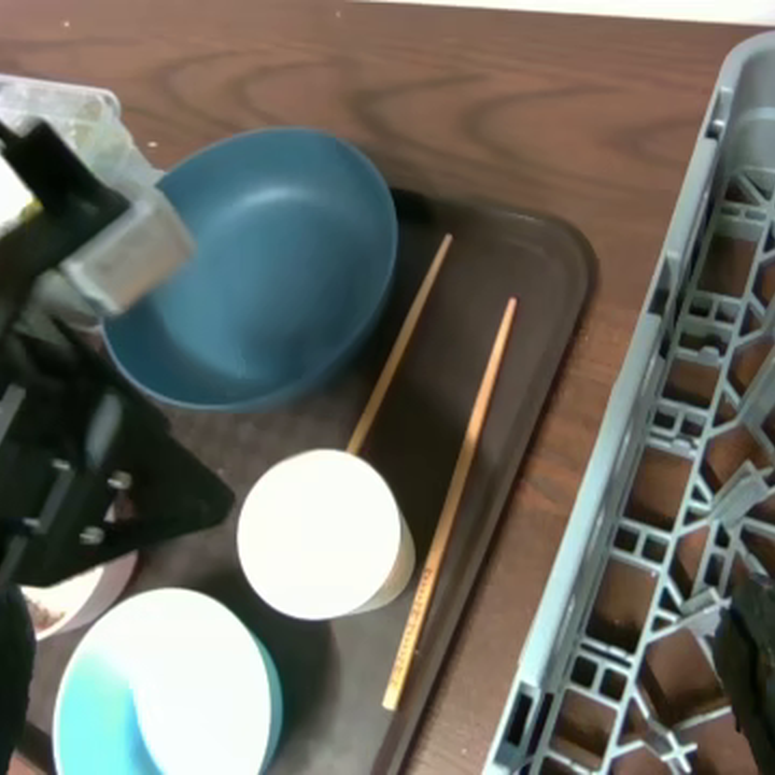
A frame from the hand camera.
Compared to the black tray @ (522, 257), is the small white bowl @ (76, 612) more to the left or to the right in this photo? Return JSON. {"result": "left"}
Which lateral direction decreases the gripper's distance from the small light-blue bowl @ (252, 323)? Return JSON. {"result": "left"}
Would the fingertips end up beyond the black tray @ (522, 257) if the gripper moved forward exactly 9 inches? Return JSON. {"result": false}
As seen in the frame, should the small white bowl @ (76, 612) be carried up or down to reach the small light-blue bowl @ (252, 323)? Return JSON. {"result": "up"}
